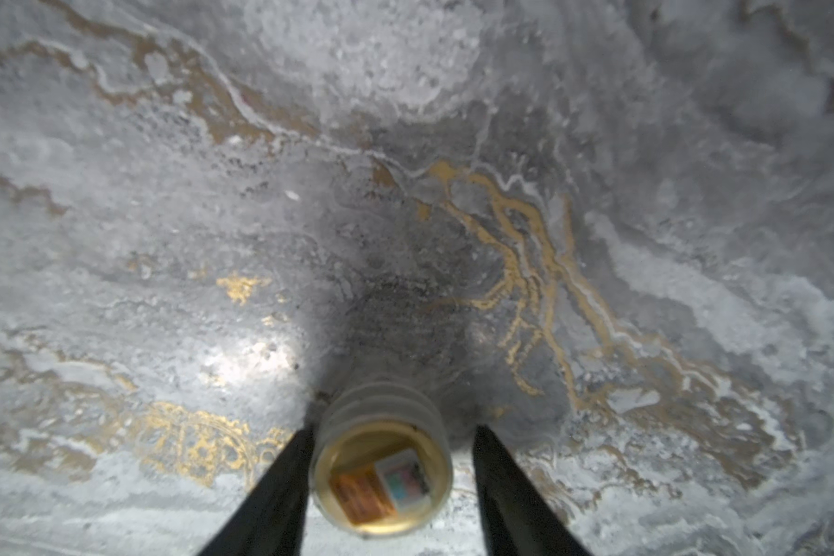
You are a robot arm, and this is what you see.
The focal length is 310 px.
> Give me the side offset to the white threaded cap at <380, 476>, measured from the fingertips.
3 millimeters to the left
